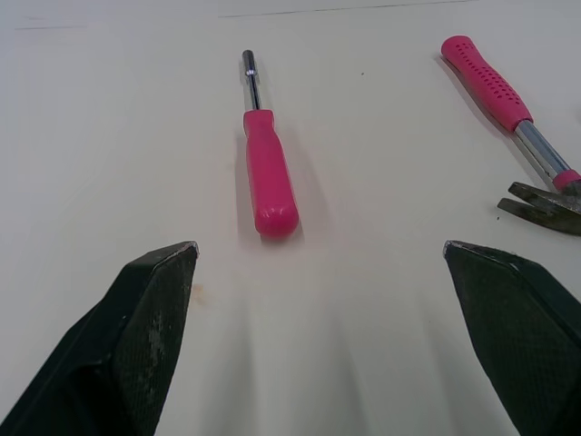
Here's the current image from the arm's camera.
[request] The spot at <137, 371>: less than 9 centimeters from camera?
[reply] Yes
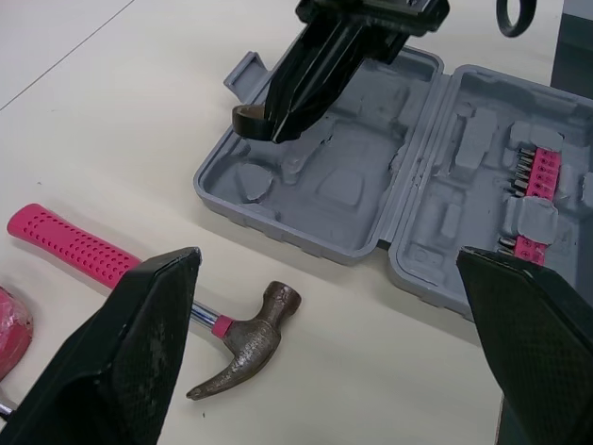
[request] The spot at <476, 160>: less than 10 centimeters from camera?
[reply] No
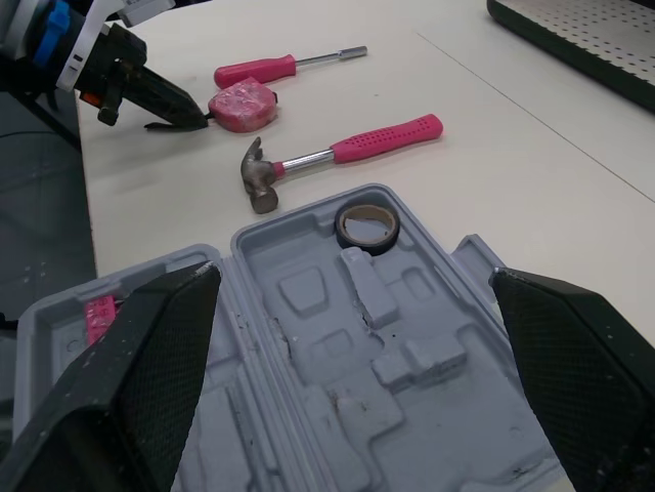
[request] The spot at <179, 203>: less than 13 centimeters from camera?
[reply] No
